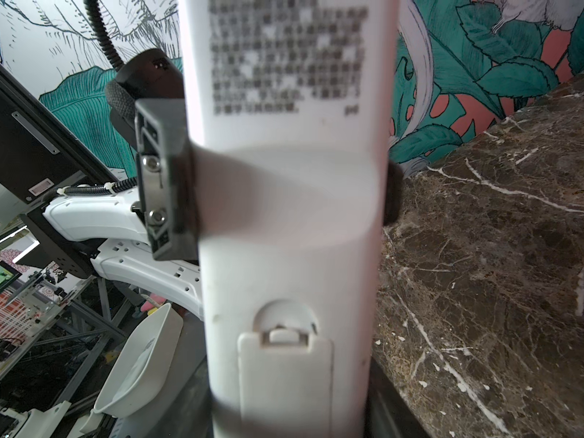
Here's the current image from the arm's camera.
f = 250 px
Operator: Point 48,87 — depth?
Robot: Around 51.1 cm
Operator: In three-dimensional space, how far apart are point 48,87 and point 328,415?
Robot: Around 75.3 cm
Operator: What is the distance between point 453,191 and point 573,349, measured point to point?
Robot: Around 27.8 cm
Operator: How far off is point 207,295 from whoever took this picture?
Robot: Around 6.2 cm
